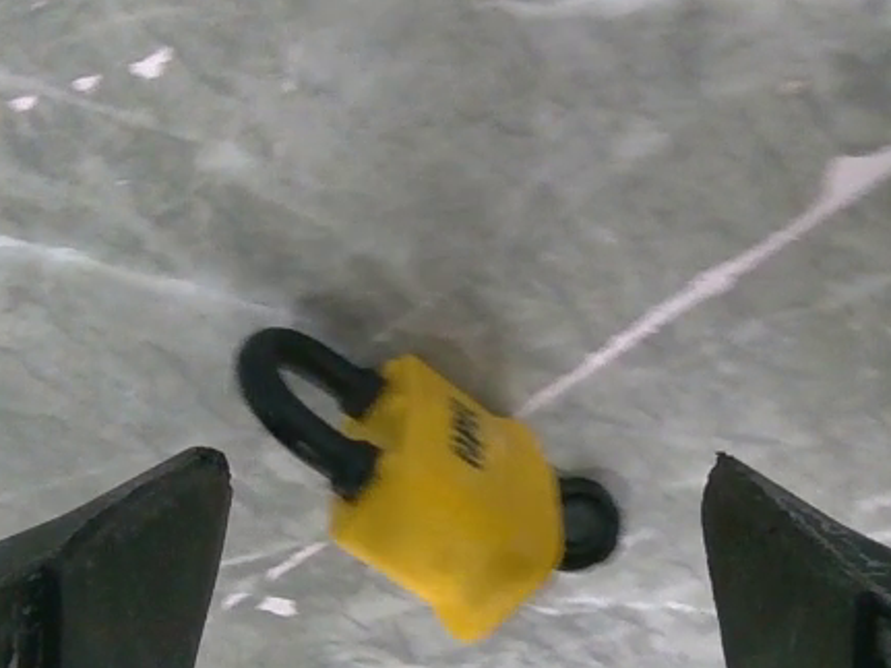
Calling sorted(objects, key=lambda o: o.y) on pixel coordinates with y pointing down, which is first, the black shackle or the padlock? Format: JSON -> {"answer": "the black shackle"}
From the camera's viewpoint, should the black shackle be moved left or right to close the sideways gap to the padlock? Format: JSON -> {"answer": "right"}
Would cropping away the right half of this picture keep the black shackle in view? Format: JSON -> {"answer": "yes"}
